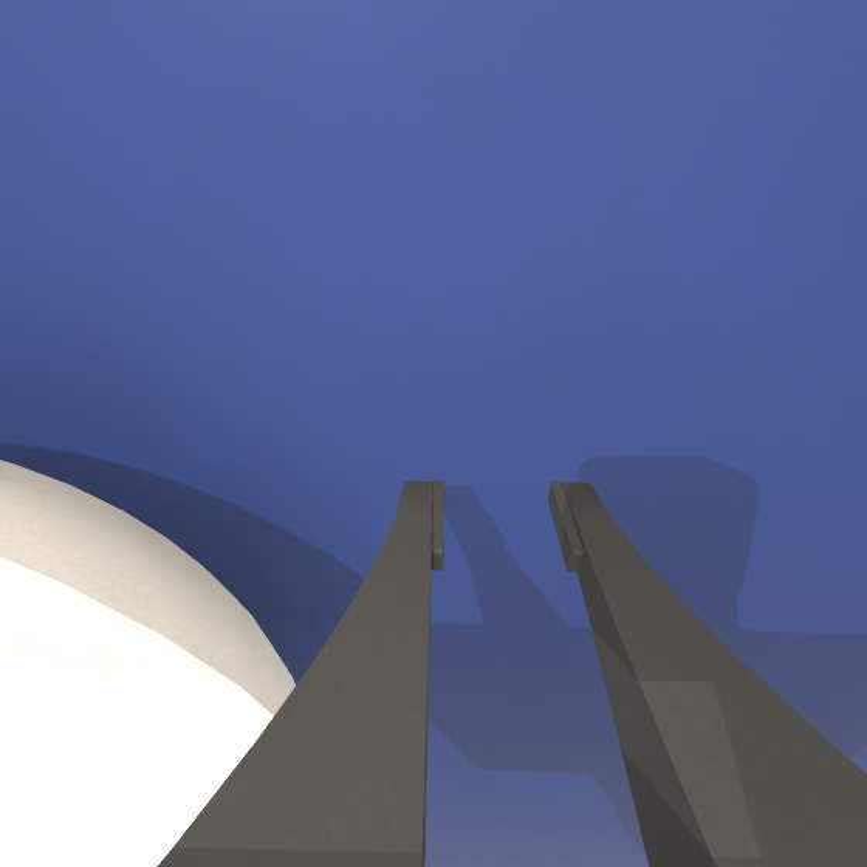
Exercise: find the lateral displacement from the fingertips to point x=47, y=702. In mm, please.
145 mm to the left
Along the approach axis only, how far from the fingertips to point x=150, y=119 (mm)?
12 mm
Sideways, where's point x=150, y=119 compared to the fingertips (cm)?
5.5 cm to the left
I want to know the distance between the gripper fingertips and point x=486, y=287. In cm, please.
3.9 cm
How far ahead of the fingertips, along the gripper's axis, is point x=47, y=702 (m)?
0.010 m
